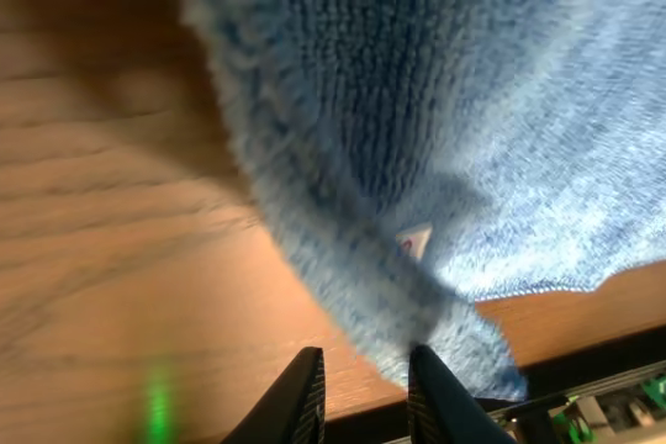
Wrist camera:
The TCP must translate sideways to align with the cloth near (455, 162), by 2 cm to the right.
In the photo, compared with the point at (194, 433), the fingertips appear higher.
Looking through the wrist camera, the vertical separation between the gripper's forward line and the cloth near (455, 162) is 4 cm up.
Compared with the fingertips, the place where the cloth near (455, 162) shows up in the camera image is higher.
